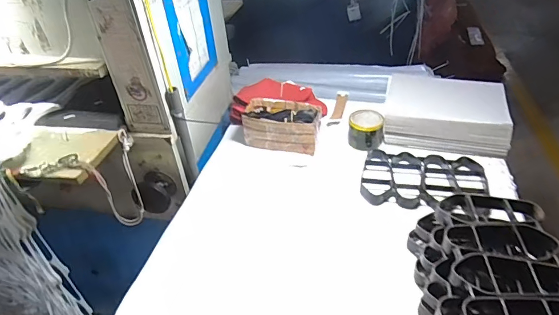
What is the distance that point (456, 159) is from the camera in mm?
962

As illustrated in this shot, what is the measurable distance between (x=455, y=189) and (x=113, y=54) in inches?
31.61

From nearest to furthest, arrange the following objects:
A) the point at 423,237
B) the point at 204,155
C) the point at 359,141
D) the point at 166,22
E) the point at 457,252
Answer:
1. the point at 457,252
2. the point at 423,237
3. the point at 166,22
4. the point at 359,141
5. the point at 204,155

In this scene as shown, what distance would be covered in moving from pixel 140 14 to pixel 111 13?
56mm

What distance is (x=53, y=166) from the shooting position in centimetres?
78.6

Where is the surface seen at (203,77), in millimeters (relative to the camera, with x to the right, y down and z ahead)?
(-210, -220, 1060)

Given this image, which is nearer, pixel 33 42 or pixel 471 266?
pixel 471 266

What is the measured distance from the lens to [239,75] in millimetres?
2082

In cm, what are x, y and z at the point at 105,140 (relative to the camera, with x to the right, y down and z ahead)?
(-38.5, -3.7, 85.0)

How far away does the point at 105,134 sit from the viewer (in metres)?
0.866

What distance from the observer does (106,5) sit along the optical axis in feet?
2.401

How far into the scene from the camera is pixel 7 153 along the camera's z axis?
83.6cm

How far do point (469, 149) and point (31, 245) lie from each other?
1108mm

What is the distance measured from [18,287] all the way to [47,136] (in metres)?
0.788

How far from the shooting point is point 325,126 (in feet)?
3.752

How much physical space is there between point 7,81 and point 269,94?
744 mm

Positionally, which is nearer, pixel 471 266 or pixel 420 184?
pixel 471 266

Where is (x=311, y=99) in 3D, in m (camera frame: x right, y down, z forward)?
(0.104, -0.189, 1.243)

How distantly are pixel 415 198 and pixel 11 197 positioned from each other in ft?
2.903

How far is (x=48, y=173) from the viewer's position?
2.571 ft

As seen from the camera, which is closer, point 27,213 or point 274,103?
point 27,213

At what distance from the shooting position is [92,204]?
1092mm

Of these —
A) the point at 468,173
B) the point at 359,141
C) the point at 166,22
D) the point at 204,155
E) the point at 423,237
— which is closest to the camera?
the point at 423,237
